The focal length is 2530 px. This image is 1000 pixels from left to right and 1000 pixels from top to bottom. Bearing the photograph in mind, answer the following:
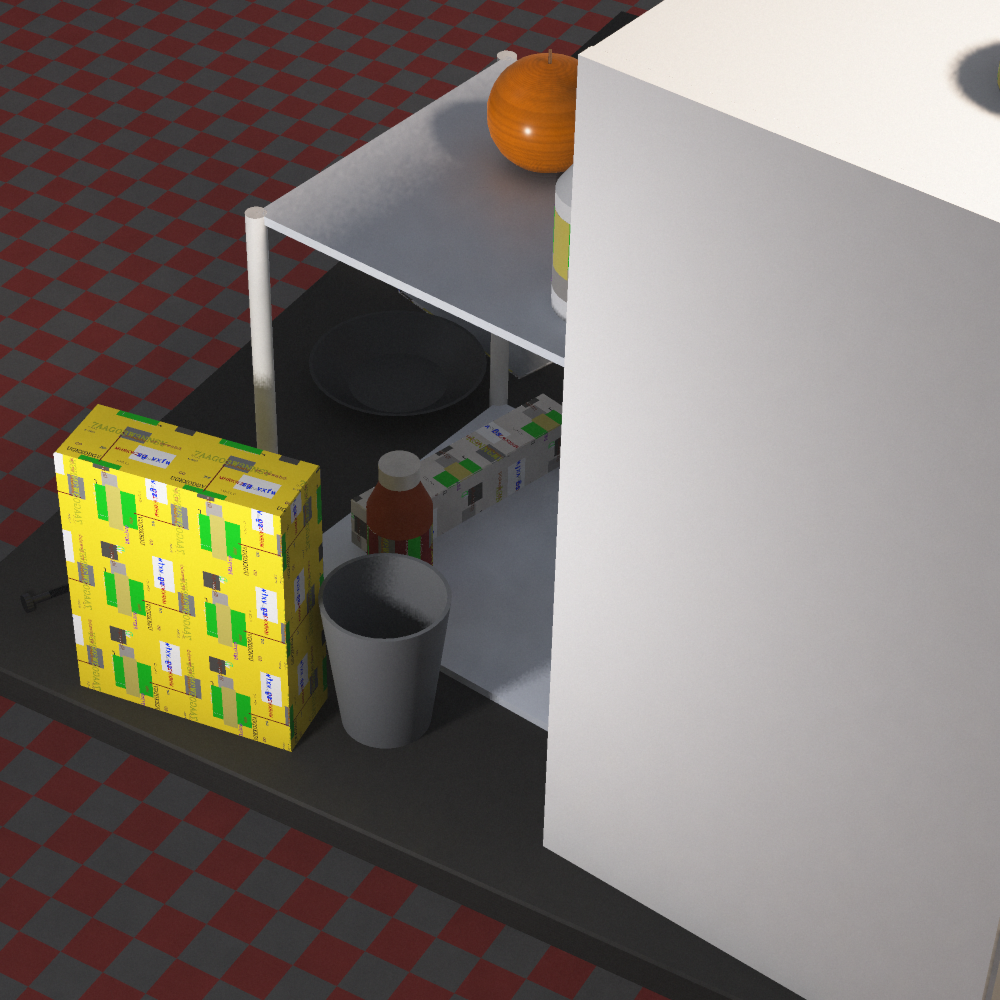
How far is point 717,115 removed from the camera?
127.3 centimetres

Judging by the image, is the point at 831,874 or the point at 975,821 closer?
the point at 975,821

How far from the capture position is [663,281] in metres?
1.356

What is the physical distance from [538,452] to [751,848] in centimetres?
49.6

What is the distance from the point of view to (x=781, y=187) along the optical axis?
127.1 cm

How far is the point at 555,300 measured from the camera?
1.601 m

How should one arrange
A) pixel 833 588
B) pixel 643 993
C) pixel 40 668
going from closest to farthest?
pixel 833 588
pixel 40 668
pixel 643 993

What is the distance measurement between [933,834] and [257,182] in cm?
276.8

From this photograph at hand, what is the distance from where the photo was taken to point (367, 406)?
2053mm

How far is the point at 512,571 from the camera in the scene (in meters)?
1.896

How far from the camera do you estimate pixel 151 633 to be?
1737mm

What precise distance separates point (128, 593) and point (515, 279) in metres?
0.345

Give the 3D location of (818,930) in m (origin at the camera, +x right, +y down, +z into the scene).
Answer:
(0.195, 0.264, 1.553)

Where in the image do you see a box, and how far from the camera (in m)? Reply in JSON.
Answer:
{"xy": [195, 574], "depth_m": 1.683}

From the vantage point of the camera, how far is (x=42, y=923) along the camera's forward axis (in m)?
2.849

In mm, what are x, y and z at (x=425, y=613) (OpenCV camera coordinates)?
(-52, 79, 1756)

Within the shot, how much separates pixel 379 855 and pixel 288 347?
1.848 feet

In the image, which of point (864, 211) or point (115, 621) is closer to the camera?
point (864, 211)
